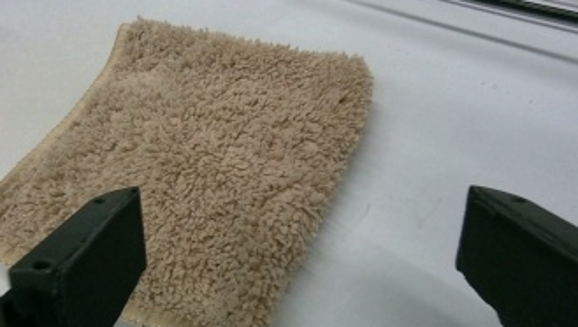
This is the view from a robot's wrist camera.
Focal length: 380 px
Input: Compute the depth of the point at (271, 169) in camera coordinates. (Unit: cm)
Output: Around 13.9 centimeters.
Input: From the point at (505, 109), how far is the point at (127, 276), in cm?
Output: 15.6 centimeters or so.
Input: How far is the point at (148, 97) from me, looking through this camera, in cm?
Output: Its depth is about 16.7 centimeters.
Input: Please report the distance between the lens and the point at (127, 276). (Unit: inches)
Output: It's 3.2 inches away.
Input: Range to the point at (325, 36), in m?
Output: Roughly 0.204 meters.
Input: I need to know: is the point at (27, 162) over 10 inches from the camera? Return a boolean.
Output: false
